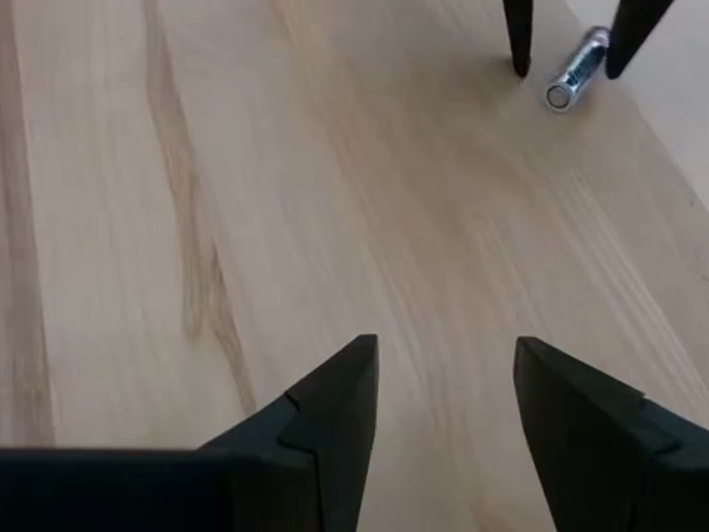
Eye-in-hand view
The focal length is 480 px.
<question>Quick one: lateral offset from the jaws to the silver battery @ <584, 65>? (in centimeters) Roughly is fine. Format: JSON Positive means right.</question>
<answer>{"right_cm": 6}</answer>
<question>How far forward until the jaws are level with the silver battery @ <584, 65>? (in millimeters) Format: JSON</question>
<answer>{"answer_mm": 120}</answer>
